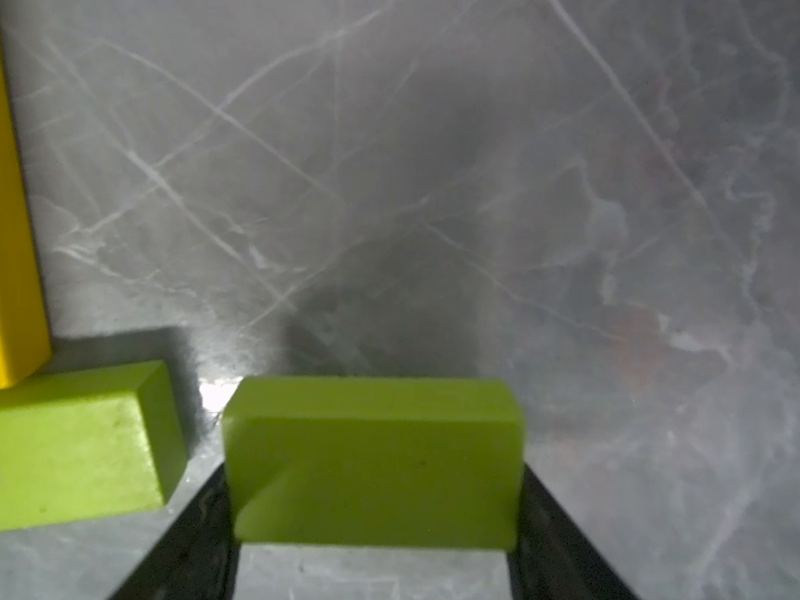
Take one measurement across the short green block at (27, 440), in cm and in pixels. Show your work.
Real span ≈ 3.2 cm
Edge pixels: (20, 385), (40, 524)
Span in the image = sqrt((40 - 20)^2 + (524 - 385)^2) = 140 px
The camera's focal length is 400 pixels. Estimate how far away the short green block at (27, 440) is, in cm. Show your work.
Distance from the camera = focal length * real span / span in the image = 400 * 3.2 / 140 = 9.1 cm
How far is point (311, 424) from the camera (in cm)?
7.7
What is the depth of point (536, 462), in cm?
11.7
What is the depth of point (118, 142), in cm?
9.4
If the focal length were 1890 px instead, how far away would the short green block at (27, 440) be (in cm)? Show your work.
Distance from the camera = focal length * real span / span in the image = 1890 * 3.2 / 140 = 43.2 cm
